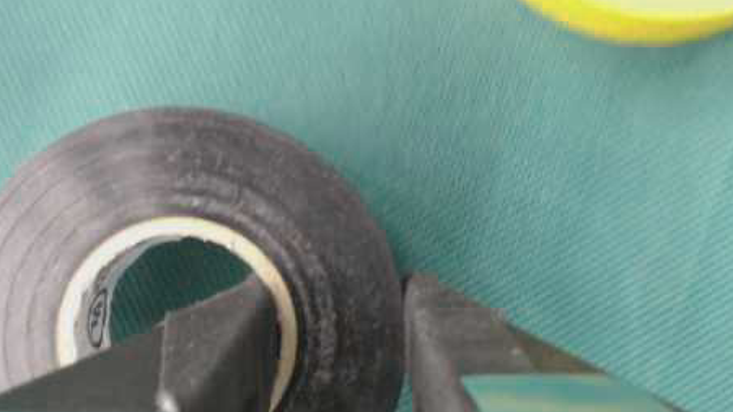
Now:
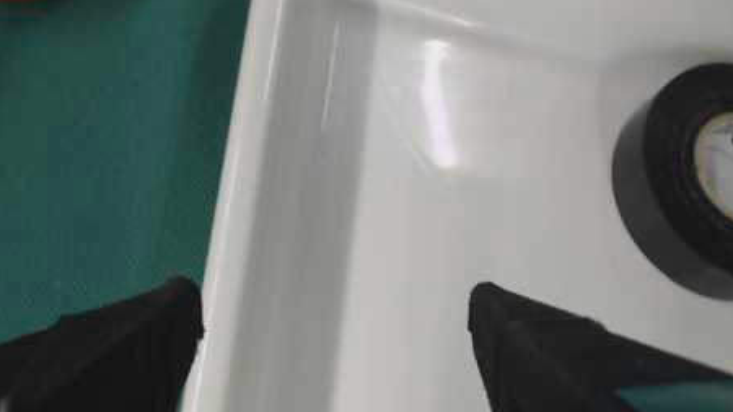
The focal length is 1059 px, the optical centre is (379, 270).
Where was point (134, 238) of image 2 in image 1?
out of view
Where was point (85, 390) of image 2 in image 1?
on the gripper
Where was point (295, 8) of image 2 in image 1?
out of view
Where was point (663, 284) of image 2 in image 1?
out of view
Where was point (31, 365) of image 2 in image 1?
on the gripper
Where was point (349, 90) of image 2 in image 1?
out of view
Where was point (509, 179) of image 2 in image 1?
out of view
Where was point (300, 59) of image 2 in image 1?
out of view
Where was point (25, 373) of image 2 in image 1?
on the gripper
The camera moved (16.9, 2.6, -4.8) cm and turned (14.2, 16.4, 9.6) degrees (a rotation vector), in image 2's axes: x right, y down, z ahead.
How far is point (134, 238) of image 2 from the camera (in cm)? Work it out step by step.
Same point in image 1: out of view, so can't triangulate
Depth by eye ~ 28.1 cm
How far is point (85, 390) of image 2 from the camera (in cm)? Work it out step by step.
Same point in image 1: it moves with the camera, so can't triangulate
Depth by eye ~ 10.6 cm
